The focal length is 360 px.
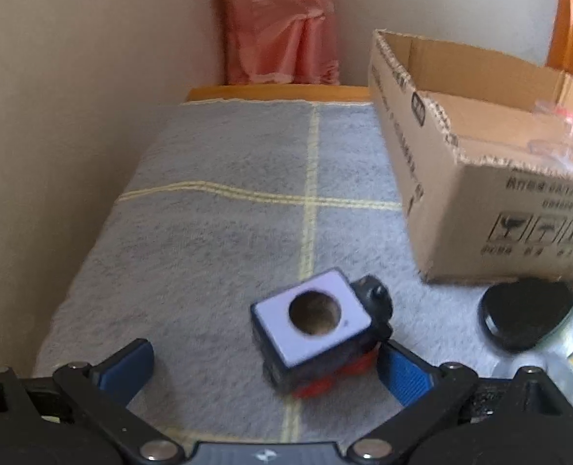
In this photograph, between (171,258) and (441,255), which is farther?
(171,258)

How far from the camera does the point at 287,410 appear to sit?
5.39 inches

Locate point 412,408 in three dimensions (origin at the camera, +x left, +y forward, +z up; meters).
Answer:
(-0.029, 0.071, -0.039)

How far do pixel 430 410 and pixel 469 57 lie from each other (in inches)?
14.41

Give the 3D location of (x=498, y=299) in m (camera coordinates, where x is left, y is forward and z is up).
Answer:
(-0.108, 0.159, -0.032)

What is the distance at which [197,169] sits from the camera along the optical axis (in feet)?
0.825

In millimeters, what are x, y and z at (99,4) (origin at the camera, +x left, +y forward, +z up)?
(175, 265, 225)

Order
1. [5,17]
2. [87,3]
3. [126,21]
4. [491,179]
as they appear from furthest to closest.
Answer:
1. [126,21]
2. [87,3]
3. [5,17]
4. [491,179]

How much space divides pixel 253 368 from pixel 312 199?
0.117 meters

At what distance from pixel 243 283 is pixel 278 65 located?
24.87 inches

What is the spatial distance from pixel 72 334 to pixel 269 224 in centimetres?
12.6

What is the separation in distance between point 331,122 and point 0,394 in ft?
0.979

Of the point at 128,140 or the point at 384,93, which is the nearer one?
the point at 384,93

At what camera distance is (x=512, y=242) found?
15.6 cm

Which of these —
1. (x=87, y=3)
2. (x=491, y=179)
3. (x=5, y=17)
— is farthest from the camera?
(x=87, y=3)

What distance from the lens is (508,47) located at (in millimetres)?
877

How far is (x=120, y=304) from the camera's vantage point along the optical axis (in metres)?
0.169

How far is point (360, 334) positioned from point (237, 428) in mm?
66

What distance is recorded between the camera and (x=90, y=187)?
0.995 ft

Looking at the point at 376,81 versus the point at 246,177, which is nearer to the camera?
the point at 246,177

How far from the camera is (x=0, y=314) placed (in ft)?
0.607

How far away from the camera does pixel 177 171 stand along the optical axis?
0.821 ft

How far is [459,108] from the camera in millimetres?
319
